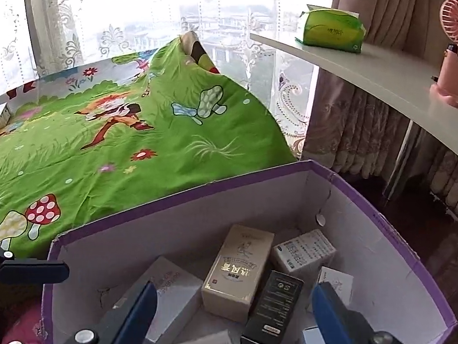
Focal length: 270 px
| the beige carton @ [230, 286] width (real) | 5.0 cm |
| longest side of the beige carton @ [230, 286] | 10.5 cm |
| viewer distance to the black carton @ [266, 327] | 24.0 cm |
